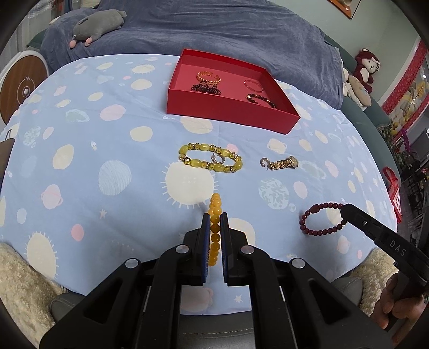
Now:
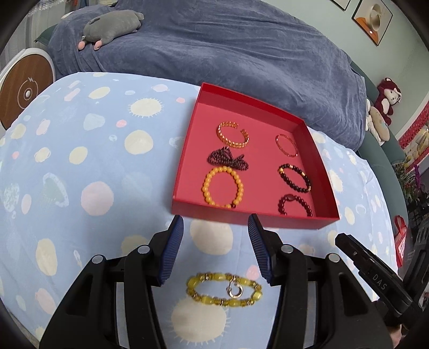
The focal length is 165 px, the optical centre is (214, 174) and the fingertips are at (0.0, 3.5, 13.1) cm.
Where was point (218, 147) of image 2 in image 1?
[197, 83]
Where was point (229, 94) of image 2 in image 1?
[205, 55]
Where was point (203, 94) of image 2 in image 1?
[184, 57]
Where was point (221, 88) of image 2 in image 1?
[197, 51]
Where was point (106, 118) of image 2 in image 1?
[114, 76]
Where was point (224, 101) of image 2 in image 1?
[201, 60]
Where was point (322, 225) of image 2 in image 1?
[289, 128]
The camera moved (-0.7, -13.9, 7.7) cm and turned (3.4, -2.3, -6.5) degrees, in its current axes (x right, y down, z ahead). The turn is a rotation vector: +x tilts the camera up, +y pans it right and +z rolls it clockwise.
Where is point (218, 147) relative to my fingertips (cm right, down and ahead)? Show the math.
Same point in image 1: (197, 83)
Lens distortion: too large to triangulate
Estimated depth ≈ 26.3 cm
Right of the camera = (x - centre x) · depth / focal length = (218 - 214) · 26.3 / 165 = 0.6 cm
Down from the camera = (y - centre y) · depth / focal length = (147 - 174) · 26.3 / 165 = -4.3 cm
Offset = (right, down, depth) - fingertips = (0.6, -4.3, 26.3) - (0.0, 3.5, 13.1) = (0.6, -7.8, 13.2) cm
Would the fingertips close on that exact spot? no
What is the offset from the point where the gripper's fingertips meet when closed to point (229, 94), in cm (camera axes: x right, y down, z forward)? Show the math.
Same point in image 1: (205, 55)
Lens distortion: too large to triangulate
Estimated depth ≈ 29.6 cm
Right of the camera ≈ 2.9 cm
Down from the camera ≈ -15.7 cm
Offset = (right, down, depth) - fingertips = (2.9, -15.7, 29.6) - (0.0, 3.5, 13.1) = (2.9, -19.2, 16.5) cm
Would the fingertips close on that exact spot? no
